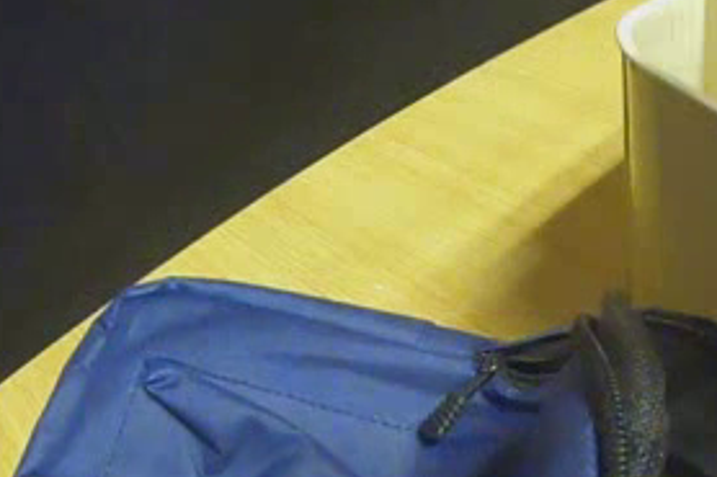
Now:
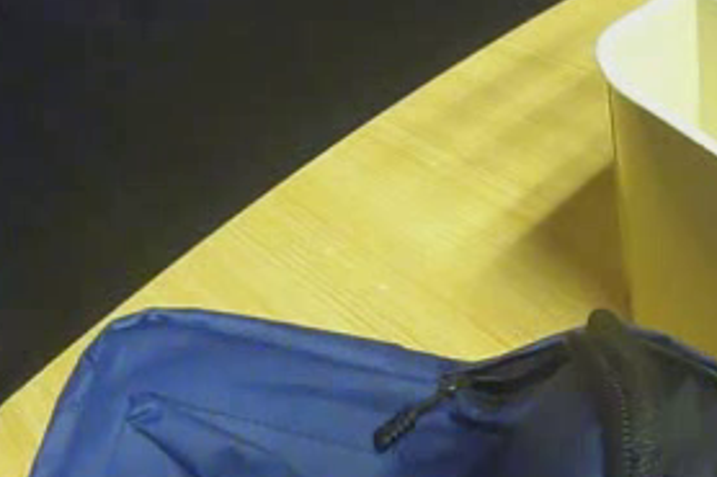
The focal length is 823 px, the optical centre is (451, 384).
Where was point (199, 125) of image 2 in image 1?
[205, 116]
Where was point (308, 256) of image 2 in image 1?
[302, 258]
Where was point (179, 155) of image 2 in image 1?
[182, 147]
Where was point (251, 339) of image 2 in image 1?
[275, 310]
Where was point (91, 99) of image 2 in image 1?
[103, 78]
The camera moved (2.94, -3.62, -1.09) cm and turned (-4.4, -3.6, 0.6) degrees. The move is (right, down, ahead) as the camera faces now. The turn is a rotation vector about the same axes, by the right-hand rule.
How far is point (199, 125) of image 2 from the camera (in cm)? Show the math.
Same point in image 1: (205, 116)
Lens distortion: too large to triangulate
Depth by eye ≈ 44.5 cm
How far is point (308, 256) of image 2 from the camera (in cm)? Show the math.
Same point in image 1: (302, 258)
Lens distortion: too large to triangulate
Depth by eye ≈ 51.2 cm
